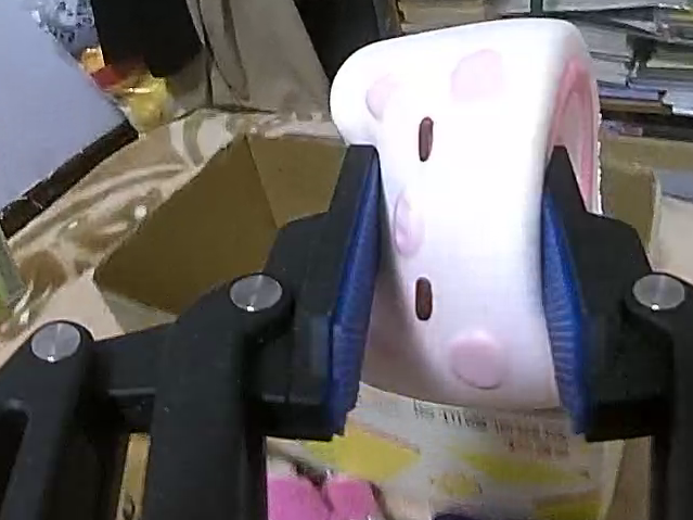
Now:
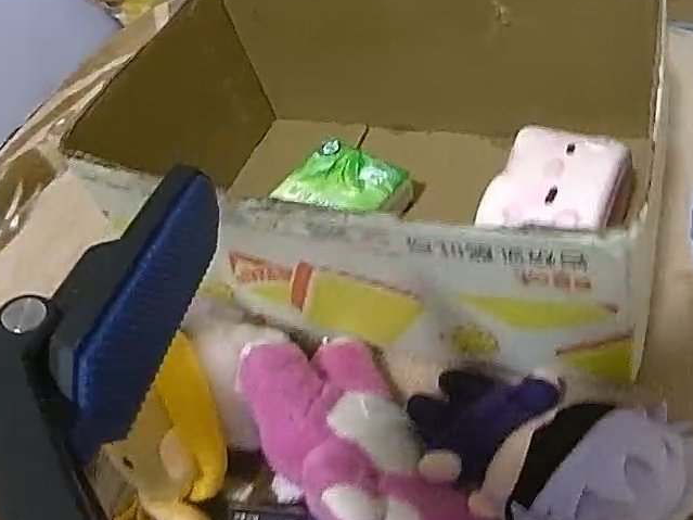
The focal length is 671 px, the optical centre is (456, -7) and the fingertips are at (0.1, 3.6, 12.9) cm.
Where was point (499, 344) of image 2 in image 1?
[482, 491]
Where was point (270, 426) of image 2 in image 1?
out of view
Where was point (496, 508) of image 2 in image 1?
out of view
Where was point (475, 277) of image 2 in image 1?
[469, 439]
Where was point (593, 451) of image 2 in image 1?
out of view
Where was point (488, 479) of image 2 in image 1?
out of view
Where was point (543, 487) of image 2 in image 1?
out of view
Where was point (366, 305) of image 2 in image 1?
[367, 448]
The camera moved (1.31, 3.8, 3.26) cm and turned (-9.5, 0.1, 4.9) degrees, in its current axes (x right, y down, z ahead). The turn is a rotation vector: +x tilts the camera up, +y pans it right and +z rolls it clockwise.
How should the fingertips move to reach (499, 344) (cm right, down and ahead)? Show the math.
Same point in image 1: (482, 491)
Lens distortion: too large to triangulate
Estimated depth ~ 23.1 cm
Right of the camera ~ 1.7 cm
Down from the camera ~ 13.4 cm
Offset = (right, down, depth) - fingertips = (1.7, 13.4, 23.1) - (0.1, 3.6, 12.9) = (1.6, 9.8, 10.2) cm
Would the fingertips close on that exact spot? no
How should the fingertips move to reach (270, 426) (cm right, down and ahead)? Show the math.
Same point in image 1: out of view, so can't triangulate
Estimated depth ~ 20.1 cm
Right of the camera ~ -6.8 cm
Down from the camera ~ 15.8 cm
Offset = (right, down, depth) - fingertips = (-6.8, 15.8, 20.1) - (0.1, 3.6, 12.9) = (-6.9, 12.2, 7.2) cm
Would the fingertips close on that exact spot? no
